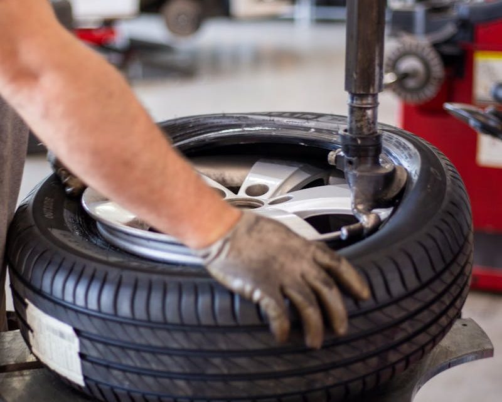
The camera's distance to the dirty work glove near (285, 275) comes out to 4.2 ft.
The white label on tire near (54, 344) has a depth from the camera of 4.6 ft.
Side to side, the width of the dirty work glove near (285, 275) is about 0.4 ft.
